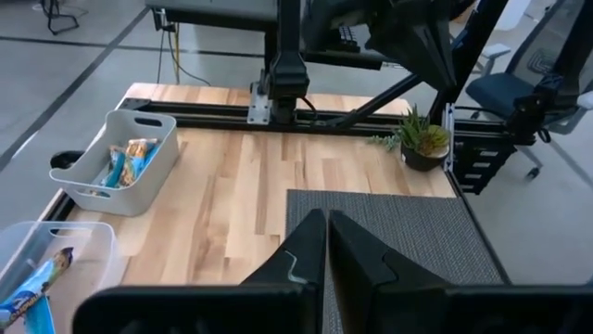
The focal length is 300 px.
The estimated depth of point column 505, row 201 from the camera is 5.7 feet.
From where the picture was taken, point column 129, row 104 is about 2.3 feet away.
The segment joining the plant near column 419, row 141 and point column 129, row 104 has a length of 2.2 feet.
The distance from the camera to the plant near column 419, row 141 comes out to 2.0 feet.
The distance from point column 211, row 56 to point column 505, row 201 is 8.3 feet.
